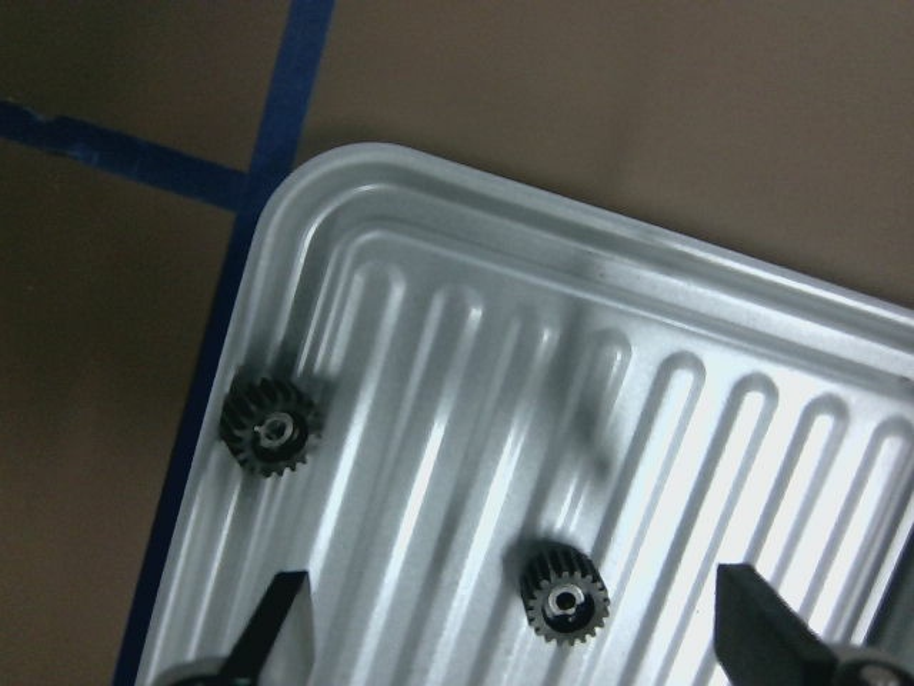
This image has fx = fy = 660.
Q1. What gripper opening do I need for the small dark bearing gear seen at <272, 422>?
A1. 22 millimeters

